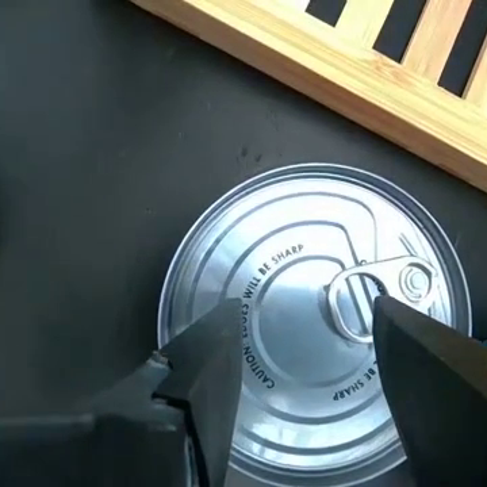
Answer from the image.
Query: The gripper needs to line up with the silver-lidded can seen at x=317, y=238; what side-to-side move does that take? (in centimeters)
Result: 0.5 cm right
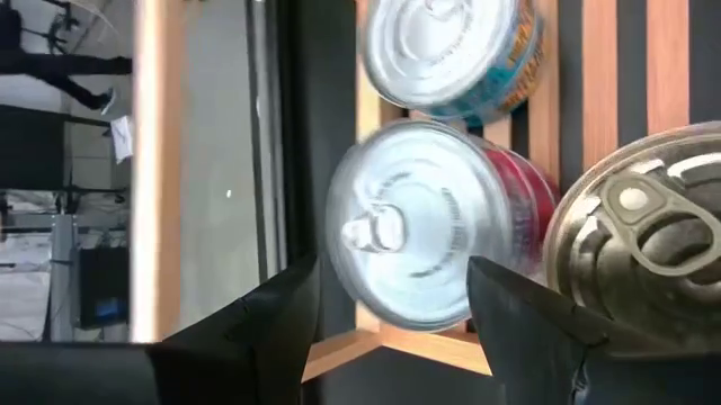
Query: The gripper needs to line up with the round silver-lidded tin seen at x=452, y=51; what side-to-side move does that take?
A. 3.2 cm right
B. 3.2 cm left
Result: A
